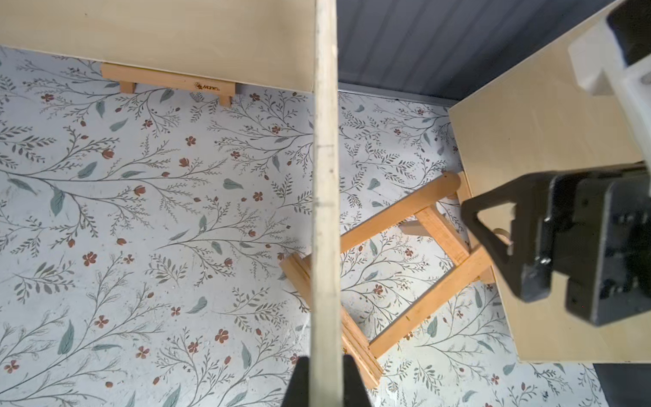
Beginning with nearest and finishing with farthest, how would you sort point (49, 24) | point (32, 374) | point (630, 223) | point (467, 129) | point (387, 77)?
point (630, 223), point (32, 374), point (49, 24), point (467, 129), point (387, 77)

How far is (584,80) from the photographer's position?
0.14m

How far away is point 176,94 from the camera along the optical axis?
0.51m

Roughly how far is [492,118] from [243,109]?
0.45 metres

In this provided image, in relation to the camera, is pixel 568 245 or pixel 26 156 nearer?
pixel 568 245

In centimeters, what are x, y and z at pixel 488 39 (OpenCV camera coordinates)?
(32.9, -31.0, 59.4)

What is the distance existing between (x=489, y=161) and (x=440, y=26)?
26.0 centimetres

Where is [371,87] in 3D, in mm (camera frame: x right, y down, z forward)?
(102, -241, 652)

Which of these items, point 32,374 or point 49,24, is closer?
point 32,374

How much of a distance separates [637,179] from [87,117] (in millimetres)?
607

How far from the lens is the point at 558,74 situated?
454 mm

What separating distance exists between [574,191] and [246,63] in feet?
1.53

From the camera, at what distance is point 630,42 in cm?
12.8

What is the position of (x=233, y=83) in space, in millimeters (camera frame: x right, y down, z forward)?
(-153, -184, 478)

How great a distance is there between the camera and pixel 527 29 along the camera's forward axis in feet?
1.92

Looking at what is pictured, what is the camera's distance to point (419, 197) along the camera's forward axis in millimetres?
318

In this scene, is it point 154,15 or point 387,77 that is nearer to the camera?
point 154,15

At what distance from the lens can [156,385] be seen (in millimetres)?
347

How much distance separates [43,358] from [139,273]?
12.2cm

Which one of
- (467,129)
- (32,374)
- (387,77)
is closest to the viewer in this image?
(32,374)

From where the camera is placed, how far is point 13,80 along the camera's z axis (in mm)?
437

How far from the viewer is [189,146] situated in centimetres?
47.6

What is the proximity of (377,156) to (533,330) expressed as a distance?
366 mm
